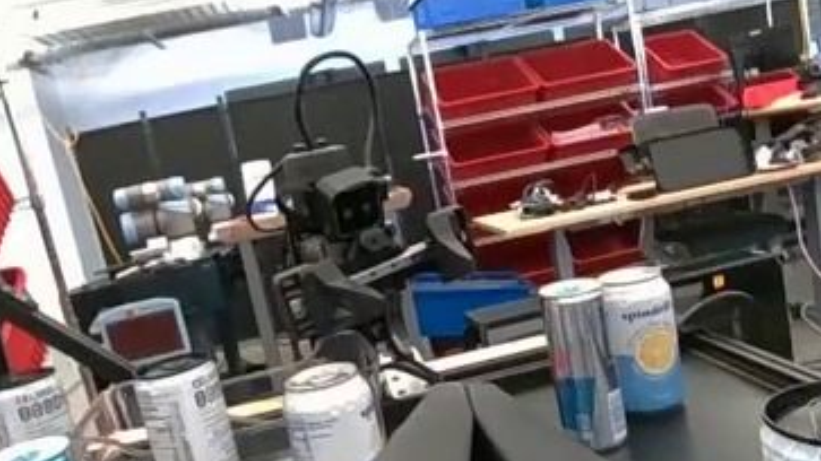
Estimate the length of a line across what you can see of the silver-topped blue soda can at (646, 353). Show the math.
Actual size ≈ 12.8 cm
Endpoints: (630, 267), (657, 412)
Size in pixels = √((657 − 630)² + (412 − 267)²) = 147 px
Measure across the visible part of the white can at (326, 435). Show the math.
Actual size ≈ 6.6 cm
Endpoints: (290, 443), (380, 425)
Size in pixels = √((380 − 290)² + (443 − 425)²) = 92 px
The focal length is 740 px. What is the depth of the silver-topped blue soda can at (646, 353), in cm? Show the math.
Depth = focal length × actual size ÷ size in pixels = 740 × 12.8 ÷ 147 = 64.4 cm
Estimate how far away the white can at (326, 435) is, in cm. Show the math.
Depth = focal length × actual size ÷ size in pixels = 740 × 6.6 ÷ 92 = 53.1 cm
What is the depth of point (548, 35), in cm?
431.1
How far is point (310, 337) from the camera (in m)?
0.60
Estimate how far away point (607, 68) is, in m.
4.10
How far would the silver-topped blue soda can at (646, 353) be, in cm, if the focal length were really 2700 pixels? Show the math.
Depth = focal length × actual size ÷ size in pixels = 2700 × 12.8 ÷ 147 = 235.1 cm
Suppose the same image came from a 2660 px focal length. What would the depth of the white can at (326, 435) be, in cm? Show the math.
Depth = focal length × actual size ÷ size in pixels = 2660 × 6.6 ÷ 92 = 190.8 cm
